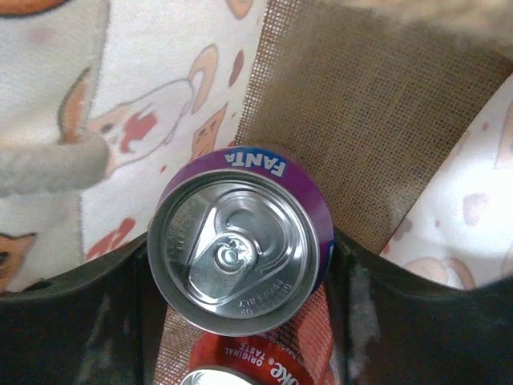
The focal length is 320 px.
the purple can at pixel <241, 230> - width: 5.7 cm
which farther the purple can at pixel <241, 230> vs the red can at pixel <291, 354>: the red can
